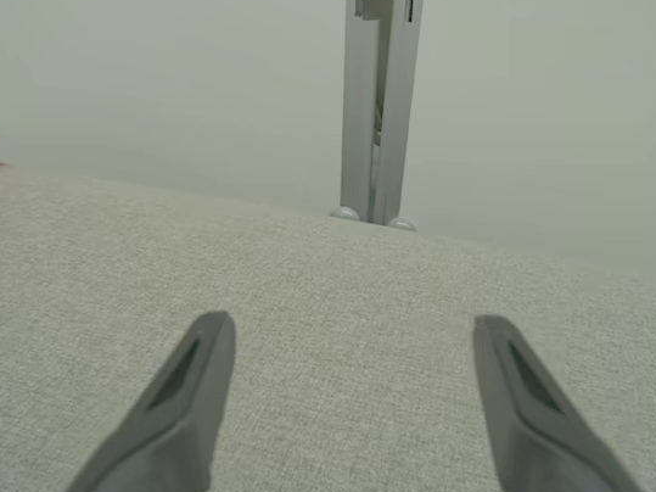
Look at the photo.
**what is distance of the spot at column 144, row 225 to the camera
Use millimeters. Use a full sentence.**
The spot at column 144, row 225 has a depth from the camera of 419 millimetres.

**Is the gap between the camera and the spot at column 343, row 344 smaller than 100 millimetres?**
No.

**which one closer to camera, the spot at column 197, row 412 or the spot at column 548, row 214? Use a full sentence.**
Weighing the spot at column 197, row 412 against the spot at column 548, row 214 for camera distance, the nearer is the spot at column 197, row 412.

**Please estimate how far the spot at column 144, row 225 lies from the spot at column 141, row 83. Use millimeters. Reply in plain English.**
Straight-line distance, the spot at column 144, row 225 to the spot at column 141, row 83: 416 millimetres.

